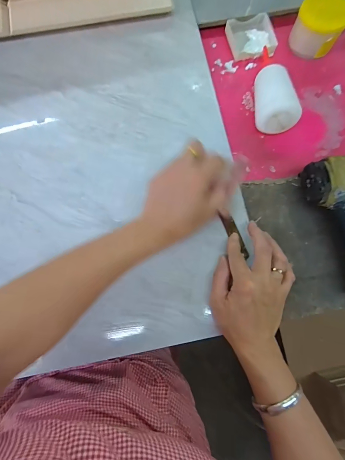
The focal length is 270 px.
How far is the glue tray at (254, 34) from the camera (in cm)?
47.4
